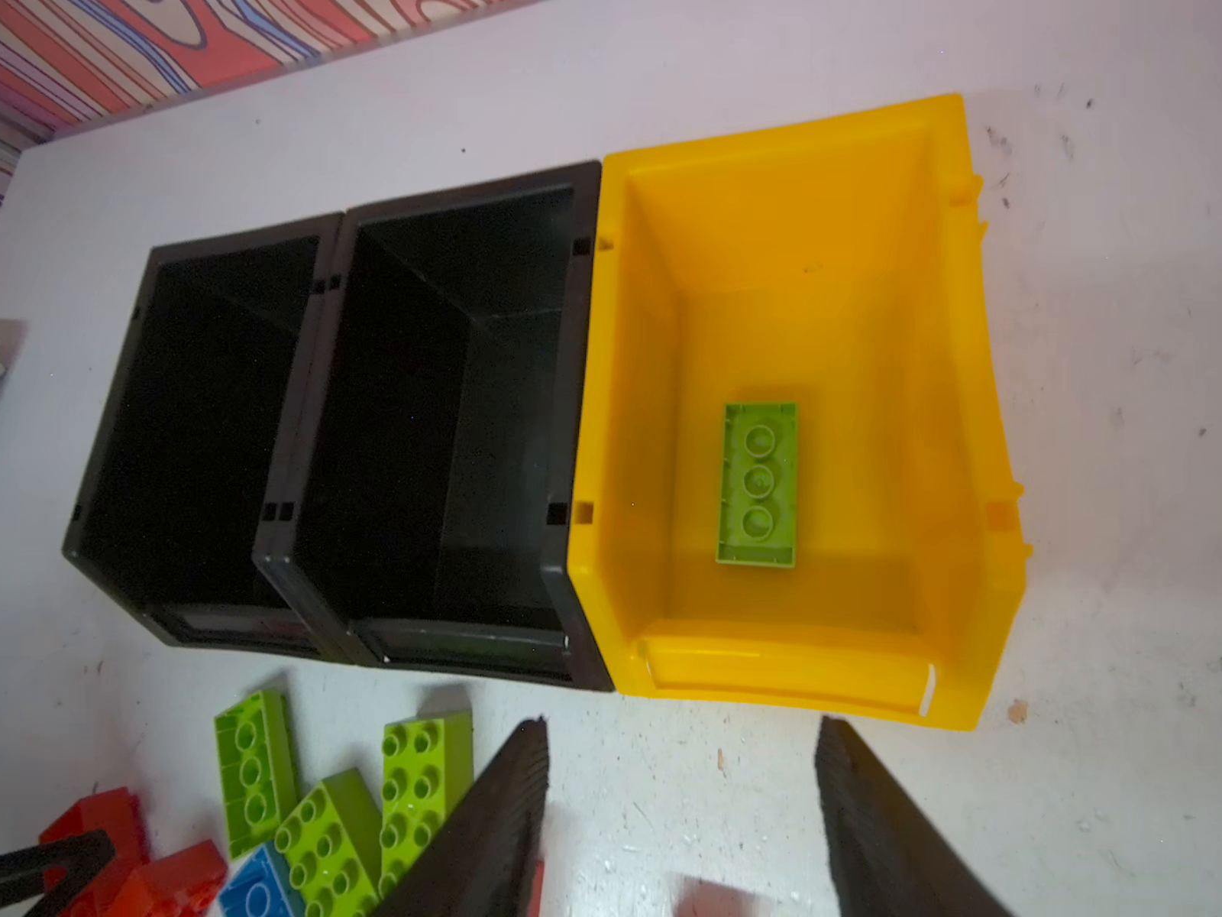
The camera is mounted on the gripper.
Which side of the photo, top or bottom, should a crop start from so that the green lego at pixel (758, 482) disappears before the green brick at pixel (253, 746)? top
If this photo were printed and then turned round through a half circle, which side would the green brick at pixel (253, 746) be on, right or left? right
Seen from the camera, does reaching the green lego at pixel (758, 482) from its left put the hand between the green brick at pixel (253, 746) and the green lego at pixel (758, 482)? yes
